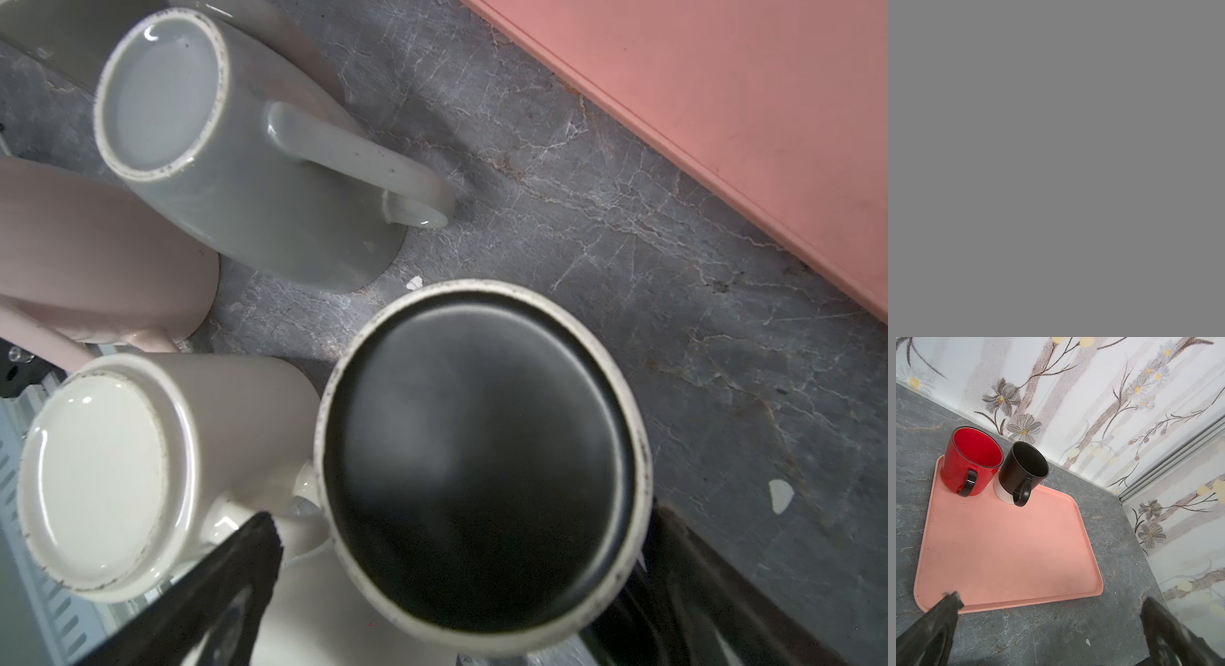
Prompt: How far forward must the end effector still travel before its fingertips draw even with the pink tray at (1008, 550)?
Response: Approximately 205 millimetres.

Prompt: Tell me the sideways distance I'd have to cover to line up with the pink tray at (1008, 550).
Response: 73 millimetres to the left, approximately.

